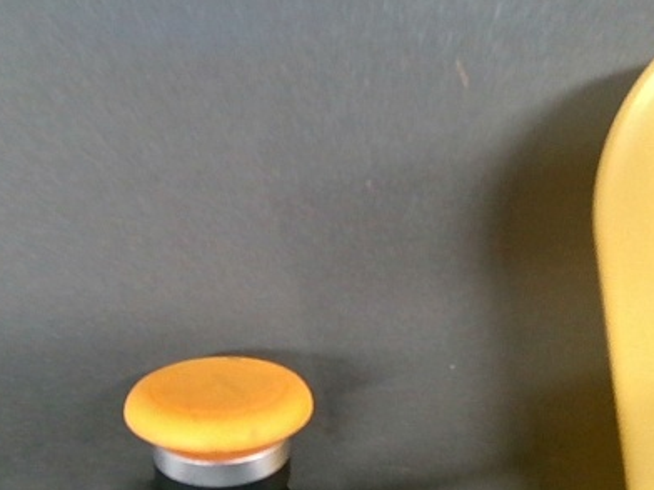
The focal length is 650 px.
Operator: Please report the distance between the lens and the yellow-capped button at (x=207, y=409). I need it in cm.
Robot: 13.4 centimeters.
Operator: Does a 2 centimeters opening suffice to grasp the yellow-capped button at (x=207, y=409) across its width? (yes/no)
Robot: No.
